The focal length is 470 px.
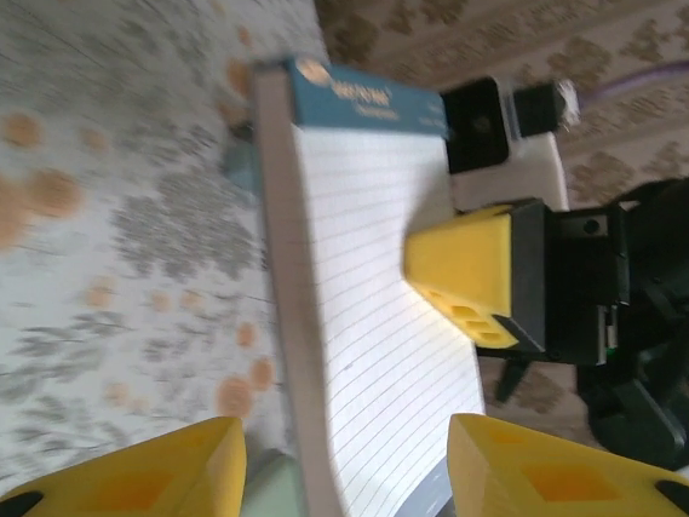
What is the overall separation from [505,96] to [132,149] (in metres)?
0.259

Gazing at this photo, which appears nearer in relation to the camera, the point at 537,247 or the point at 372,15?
the point at 537,247

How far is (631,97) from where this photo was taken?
554mm

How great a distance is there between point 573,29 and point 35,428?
0.655 metres

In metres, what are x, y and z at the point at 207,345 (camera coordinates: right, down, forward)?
(-0.107, 0.068, 0.366)

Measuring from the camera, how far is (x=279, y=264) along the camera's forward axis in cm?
11.3

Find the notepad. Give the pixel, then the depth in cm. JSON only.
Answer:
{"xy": [369, 335], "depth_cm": 13.2}

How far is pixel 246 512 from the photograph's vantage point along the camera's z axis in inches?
12.31

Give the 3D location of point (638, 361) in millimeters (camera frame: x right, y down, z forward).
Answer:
(161, 56, 257)

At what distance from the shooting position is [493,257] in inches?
6.06

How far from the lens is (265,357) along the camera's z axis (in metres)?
0.423

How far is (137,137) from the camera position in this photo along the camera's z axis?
343 millimetres

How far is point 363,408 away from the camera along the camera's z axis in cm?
12.8

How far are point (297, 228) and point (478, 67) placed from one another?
59.8cm

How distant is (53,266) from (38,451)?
102 mm

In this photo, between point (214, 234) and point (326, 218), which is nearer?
point (326, 218)

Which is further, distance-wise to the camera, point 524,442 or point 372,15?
point 372,15

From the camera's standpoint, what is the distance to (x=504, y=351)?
0.195 m
